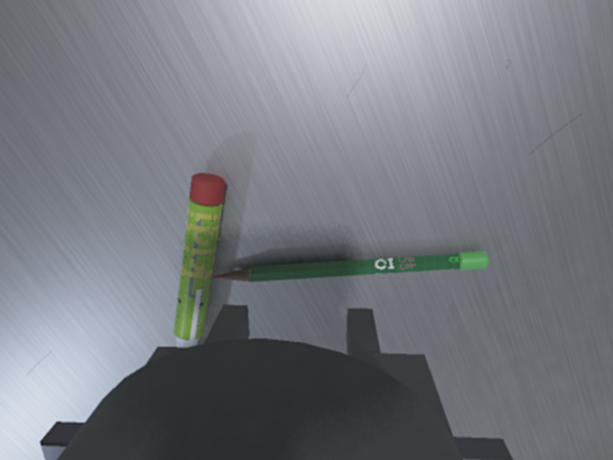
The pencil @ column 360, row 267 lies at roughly 18.6cm from the camera.
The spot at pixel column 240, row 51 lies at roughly 16.2cm from the camera.
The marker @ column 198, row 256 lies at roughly 17.8cm from the camera.
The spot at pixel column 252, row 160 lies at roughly 17.7cm from the camera.
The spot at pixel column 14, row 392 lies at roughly 22.6cm from the camera.
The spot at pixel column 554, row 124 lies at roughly 16.9cm from the camera.
